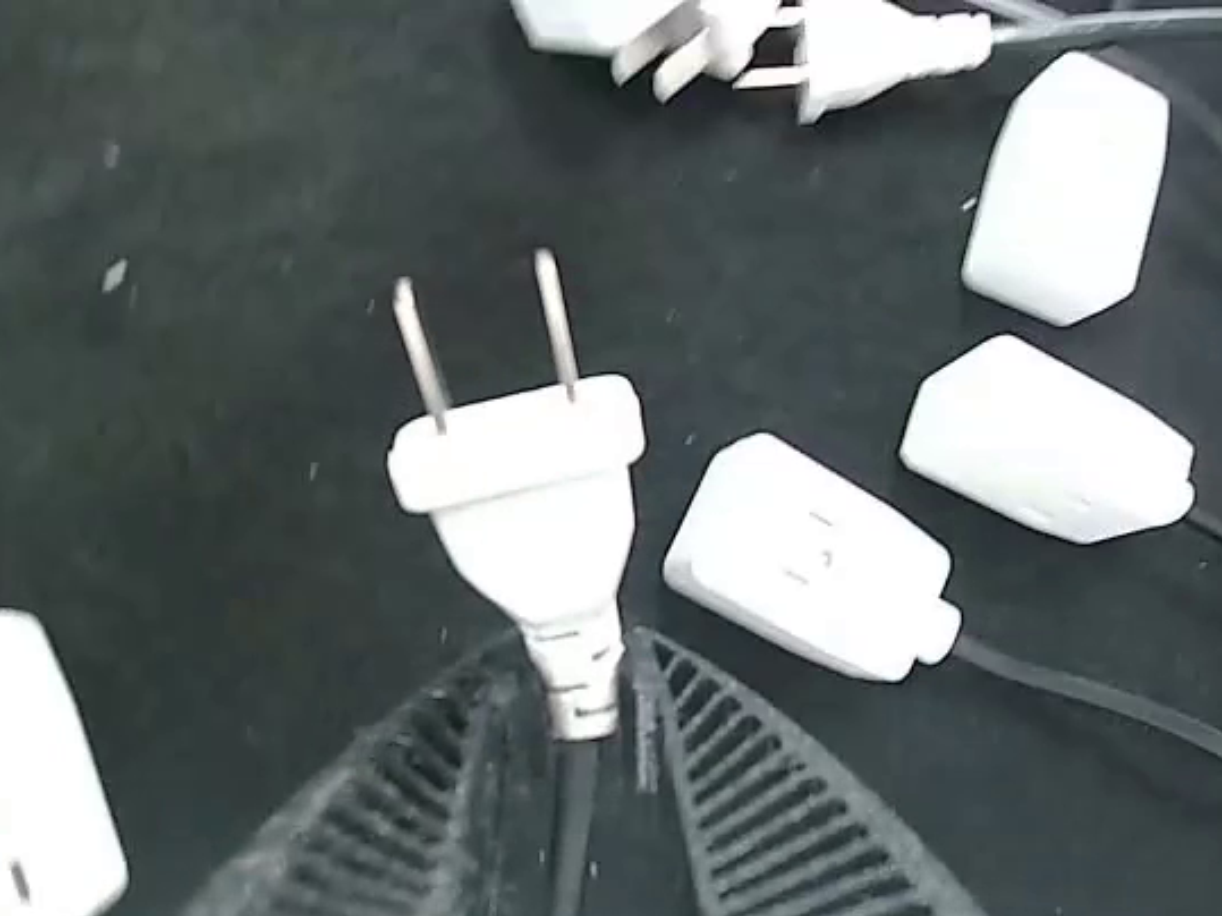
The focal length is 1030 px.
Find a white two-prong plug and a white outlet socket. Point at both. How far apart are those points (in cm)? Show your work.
White two-prong plug: pixel (515, 463), depth ≈ 9.8 cm
White outlet socket: pixel (812, 558), depth ≈ 18.7 cm
Difference across the image ≈ 4.4 cm
Depth difference = 18.7 - 9.8 = 8.9 cm
Straight-line distance = √(difference across the image² + depth difference²) = √(4.4² + 8.9²) = 9.9 cm
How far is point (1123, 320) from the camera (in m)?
0.23
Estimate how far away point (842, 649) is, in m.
0.19
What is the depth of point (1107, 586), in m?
0.22
